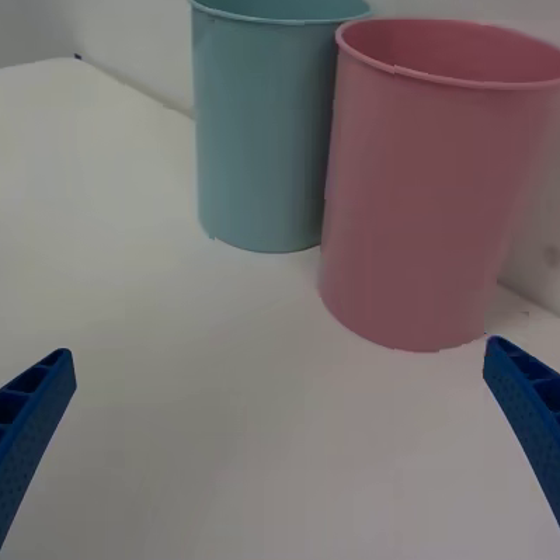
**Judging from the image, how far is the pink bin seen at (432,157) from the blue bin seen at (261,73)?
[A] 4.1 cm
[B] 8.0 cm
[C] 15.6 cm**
C

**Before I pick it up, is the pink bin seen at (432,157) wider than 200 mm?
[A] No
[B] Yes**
A

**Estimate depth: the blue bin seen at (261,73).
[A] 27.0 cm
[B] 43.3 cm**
B

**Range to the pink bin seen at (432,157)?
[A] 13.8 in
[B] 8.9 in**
A

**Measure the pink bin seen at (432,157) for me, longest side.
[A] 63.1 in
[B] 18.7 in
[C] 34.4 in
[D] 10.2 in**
D

